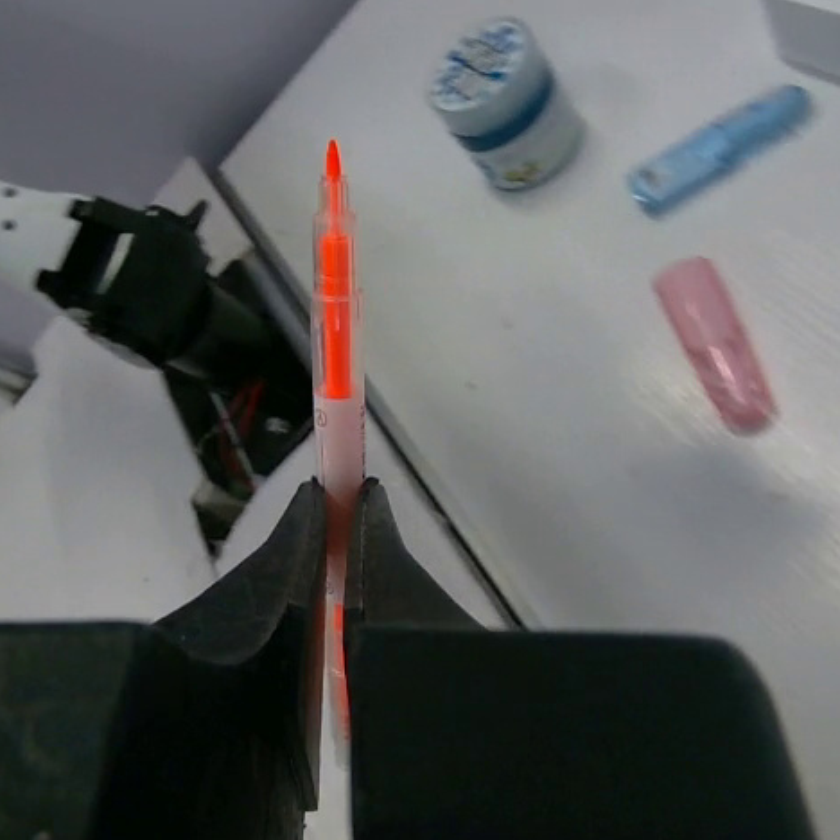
Looking at the picture, what's the actual width of the blue stick at pixel (x=718, y=146) (m)?
Answer:
approximately 0.025 metres
Roughly how far is the thin orange pen at pixel (x=336, y=327) from the pink stick at pixel (x=715, y=341) in the actual scene (m)?
Answer:
approximately 0.232 metres
What is the distance between the camera and the blue stick at pixel (x=718, y=146) (m)?
Answer:
approximately 0.336 metres
Which of the pink stick at pixel (x=715, y=341) and the thin orange pen at pixel (x=336, y=327) is at the greater distance from the camera?
Answer:
the pink stick
